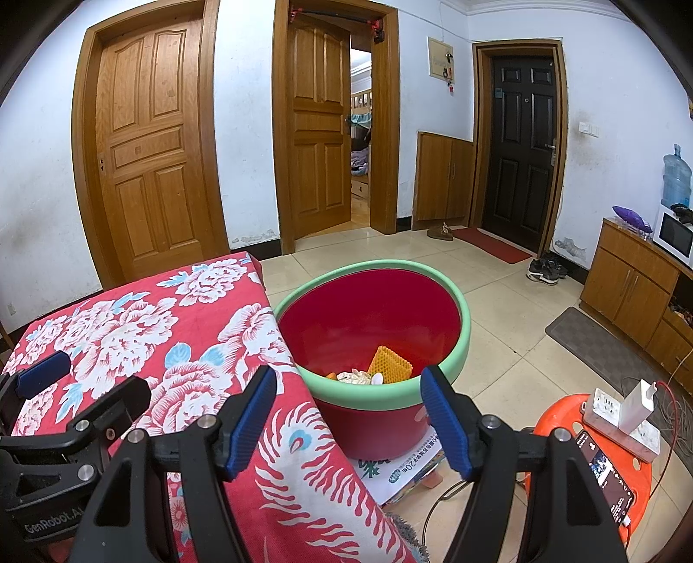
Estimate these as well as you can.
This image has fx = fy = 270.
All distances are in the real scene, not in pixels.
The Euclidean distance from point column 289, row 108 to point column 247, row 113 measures 32.6 centimetres.
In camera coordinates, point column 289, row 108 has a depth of 138.6 centimetres.
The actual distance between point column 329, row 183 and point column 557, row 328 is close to 197.6 centimetres.
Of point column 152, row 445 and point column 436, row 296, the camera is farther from point column 436, row 296.
